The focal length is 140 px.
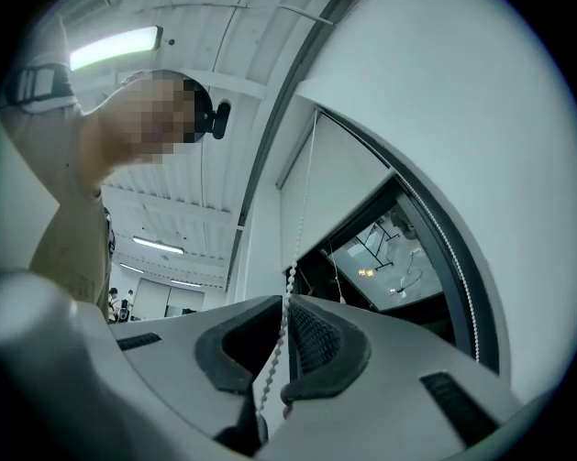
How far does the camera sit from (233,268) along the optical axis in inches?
129.42

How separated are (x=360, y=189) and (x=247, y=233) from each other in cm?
167.3

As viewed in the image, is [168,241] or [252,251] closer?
[252,251]

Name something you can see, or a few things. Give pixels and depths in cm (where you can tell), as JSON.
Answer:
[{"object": "chain", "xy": [292, 279]}, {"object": "blind", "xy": [330, 169], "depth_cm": 60.9}]

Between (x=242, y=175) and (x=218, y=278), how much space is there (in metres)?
4.56

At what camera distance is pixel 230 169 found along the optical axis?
1440mm

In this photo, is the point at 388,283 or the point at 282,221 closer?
the point at 282,221

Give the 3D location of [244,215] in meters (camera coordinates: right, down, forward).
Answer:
(-0.674, -0.224, 2.049)

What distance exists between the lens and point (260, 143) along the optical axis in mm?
1180

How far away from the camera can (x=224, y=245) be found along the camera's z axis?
2.79m

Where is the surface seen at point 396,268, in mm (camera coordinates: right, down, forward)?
(2004, 724, 2145)

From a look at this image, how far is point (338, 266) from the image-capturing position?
0.97 metres

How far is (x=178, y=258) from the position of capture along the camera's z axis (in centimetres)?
288.3

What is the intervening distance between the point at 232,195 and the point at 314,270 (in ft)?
4.89

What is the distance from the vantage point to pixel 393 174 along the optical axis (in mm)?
317

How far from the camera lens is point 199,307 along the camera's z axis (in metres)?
4.96

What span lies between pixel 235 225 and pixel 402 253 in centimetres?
294.3
